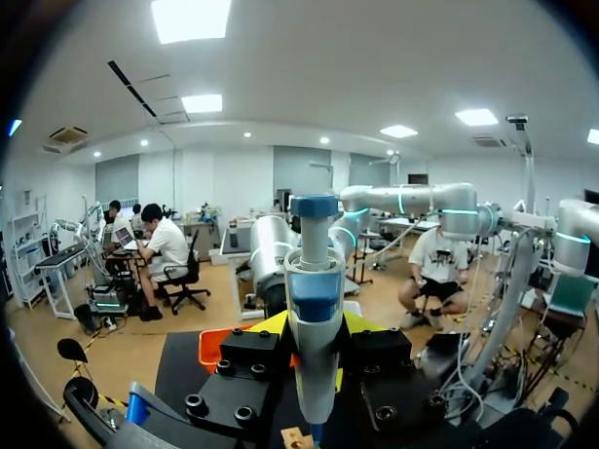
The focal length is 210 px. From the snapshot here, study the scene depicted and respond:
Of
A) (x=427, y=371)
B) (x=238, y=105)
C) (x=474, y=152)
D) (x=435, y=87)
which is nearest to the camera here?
(x=427, y=371)

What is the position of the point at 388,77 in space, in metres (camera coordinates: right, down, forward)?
(1.011, -1.784, 1.841)

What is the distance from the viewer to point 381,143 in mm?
4723

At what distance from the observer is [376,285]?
268.9 centimetres

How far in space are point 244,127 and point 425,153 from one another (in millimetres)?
5256

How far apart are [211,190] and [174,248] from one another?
3.024 metres

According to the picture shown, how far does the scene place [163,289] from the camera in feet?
7.170

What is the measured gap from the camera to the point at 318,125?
3.876m

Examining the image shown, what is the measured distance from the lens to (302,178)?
5.737 metres

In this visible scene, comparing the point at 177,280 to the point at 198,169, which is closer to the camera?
the point at 177,280

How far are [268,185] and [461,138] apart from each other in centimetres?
499.9

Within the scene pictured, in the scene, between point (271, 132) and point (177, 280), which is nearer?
point (177, 280)

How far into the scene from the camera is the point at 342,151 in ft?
19.951

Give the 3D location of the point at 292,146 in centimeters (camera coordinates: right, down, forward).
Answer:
(-20.9, -216.9, 547.6)

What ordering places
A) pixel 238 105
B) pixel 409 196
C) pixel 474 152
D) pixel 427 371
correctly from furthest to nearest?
pixel 474 152 > pixel 238 105 > pixel 427 371 > pixel 409 196

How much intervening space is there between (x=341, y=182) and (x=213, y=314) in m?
5.299

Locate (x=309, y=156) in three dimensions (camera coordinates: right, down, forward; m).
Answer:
(0.261, -1.955, 5.704)

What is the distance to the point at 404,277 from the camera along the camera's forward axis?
293.4 centimetres

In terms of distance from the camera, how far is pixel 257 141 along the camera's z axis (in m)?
4.824

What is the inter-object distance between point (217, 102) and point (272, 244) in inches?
114.52

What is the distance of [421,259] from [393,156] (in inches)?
141.70

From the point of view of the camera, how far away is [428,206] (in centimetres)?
57.1

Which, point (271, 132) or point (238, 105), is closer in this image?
point (238, 105)
